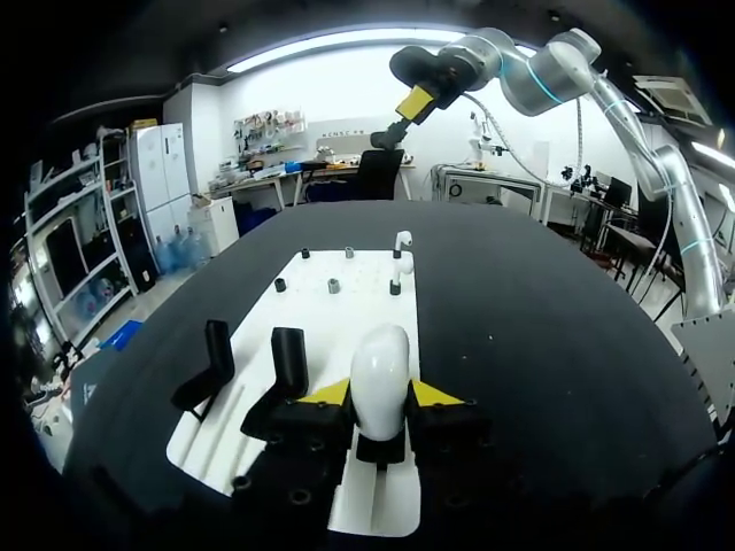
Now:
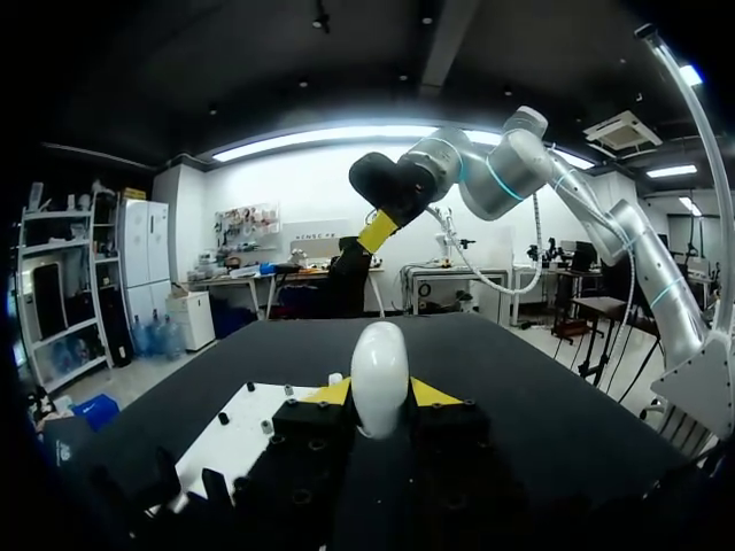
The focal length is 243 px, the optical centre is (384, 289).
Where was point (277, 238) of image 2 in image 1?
[302, 137]
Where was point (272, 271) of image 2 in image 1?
[298, 169]
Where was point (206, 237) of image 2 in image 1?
[225, 146]
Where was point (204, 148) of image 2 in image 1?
[217, 64]
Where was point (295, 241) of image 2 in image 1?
[322, 139]
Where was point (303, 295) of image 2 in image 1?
[331, 190]
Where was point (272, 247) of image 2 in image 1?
[297, 146]
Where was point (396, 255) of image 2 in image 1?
[428, 155]
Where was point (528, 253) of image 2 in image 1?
[563, 173]
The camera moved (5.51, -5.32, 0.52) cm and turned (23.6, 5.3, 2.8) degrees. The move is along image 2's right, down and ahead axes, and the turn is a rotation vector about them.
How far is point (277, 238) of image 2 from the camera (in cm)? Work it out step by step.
In image 1: (302, 137)
Lens distortion: too large to triangulate
Estimated depth ≈ 299.0 cm
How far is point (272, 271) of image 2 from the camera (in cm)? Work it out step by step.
In image 1: (298, 169)
Lens distortion: too large to triangulate
Estimated depth ≈ 259.5 cm
